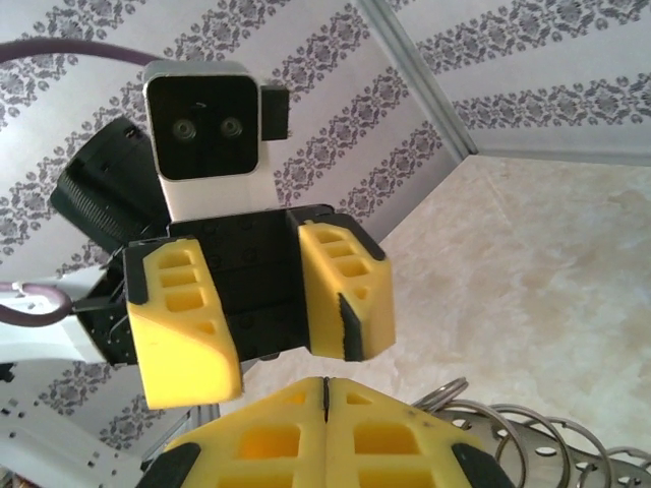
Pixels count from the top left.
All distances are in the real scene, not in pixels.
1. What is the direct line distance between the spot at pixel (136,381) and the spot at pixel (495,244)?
69.5 centimetres
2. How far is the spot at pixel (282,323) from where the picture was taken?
19.1 centimetres
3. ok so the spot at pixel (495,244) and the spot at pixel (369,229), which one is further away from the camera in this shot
The spot at pixel (369,229)
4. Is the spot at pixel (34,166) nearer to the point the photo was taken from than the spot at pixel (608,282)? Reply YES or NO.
NO
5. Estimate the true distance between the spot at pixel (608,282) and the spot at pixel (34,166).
81.5 centimetres
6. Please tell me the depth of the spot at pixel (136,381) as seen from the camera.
77.0 centimetres
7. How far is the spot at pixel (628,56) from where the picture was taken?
45.4 centimetres
